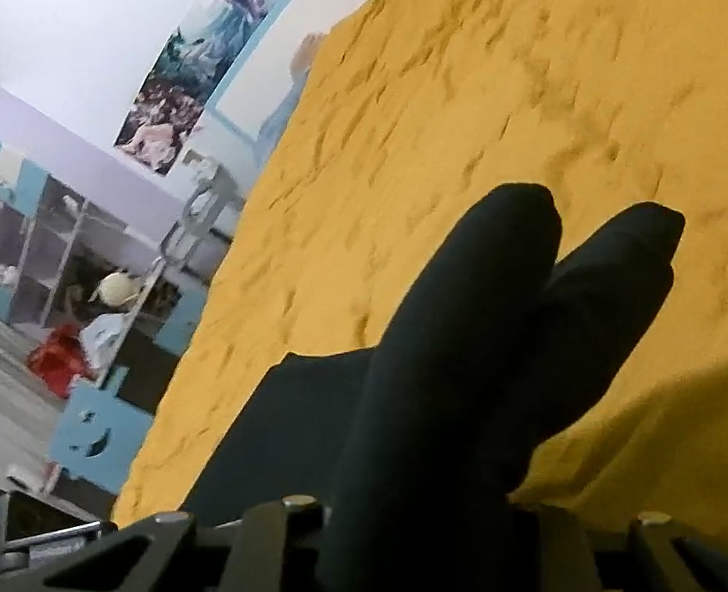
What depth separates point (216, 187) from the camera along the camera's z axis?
229.8 centimetres

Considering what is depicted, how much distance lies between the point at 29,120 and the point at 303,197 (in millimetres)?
1740

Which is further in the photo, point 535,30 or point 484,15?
point 484,15

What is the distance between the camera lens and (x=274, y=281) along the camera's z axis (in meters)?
1.280

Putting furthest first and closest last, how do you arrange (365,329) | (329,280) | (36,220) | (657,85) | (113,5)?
(36,220) > (113,5) > (329,280) > (365,329) > (657,85)

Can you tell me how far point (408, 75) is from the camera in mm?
1325

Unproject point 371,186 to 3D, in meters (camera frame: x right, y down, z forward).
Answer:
(0.012, -0.209, 1.100)

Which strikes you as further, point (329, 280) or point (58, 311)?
point (58, 311)

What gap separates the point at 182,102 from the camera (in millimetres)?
2235

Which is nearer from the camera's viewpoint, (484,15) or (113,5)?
(484,15)

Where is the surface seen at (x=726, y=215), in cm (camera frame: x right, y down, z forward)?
(23.9, -5.7, 32.8)

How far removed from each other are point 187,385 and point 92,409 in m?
1.246

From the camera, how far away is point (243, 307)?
1.303m

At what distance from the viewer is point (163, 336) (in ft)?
8.340

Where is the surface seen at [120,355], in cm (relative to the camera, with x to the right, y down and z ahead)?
(-120.3, 27.9, 267.3)

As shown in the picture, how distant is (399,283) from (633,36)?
1.389 feet

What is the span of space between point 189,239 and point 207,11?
88.9 cm

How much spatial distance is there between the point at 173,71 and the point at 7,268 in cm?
166.6

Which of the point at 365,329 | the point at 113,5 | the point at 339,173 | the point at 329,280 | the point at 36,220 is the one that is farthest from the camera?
the point at 36,220

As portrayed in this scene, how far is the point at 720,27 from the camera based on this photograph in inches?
17.64

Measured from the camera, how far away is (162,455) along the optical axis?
1.100 m

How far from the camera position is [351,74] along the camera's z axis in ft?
5.030

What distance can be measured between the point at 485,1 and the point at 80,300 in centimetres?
283.9
